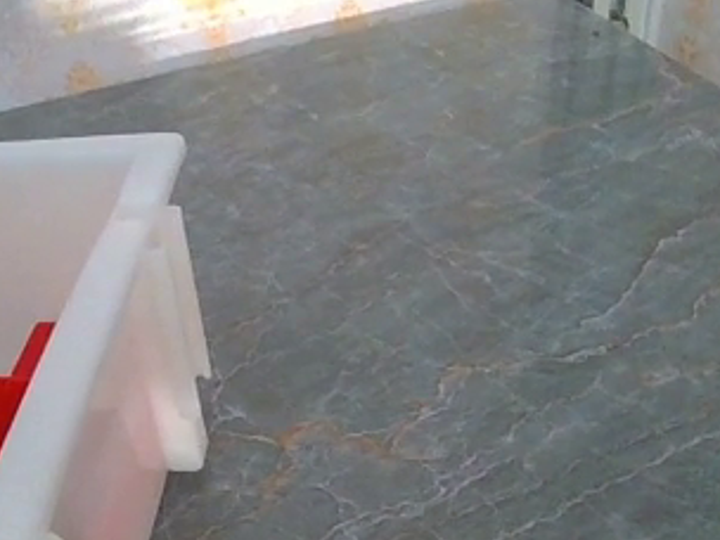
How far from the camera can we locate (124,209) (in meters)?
0.19

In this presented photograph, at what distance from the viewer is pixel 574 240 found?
12.26 inches

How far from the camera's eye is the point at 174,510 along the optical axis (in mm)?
224

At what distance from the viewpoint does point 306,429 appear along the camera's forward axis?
9.67 inches

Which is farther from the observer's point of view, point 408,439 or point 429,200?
point 429,200

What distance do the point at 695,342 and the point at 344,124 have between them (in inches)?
6.92

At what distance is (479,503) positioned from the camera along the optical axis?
0.732 feet

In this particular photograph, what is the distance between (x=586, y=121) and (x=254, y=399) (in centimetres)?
19.0

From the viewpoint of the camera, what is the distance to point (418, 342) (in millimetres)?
273

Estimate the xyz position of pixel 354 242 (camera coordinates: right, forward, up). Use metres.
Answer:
(-0.003, 0.317, 0.009)

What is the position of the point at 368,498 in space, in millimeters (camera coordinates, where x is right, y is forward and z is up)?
(2, 225, -56)

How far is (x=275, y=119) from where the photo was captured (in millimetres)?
400

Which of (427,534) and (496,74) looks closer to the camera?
(427,534)

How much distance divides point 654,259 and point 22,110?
0.953ft

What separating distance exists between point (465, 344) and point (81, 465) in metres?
0.15

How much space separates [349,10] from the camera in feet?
1.66

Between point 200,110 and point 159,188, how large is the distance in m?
0.23

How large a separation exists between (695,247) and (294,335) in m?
0.13

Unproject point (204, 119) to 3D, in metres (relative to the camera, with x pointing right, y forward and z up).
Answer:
(-0.068, 0.405, 0.065)

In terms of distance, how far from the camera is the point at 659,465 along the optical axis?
23.2 centimetres

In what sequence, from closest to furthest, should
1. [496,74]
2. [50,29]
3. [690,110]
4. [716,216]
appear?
[716,216] → [690,110] → [496,74] → [50,29]

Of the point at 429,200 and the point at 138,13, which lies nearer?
the point at 429,200

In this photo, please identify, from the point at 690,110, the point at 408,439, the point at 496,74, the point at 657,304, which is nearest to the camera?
the point at 408,439
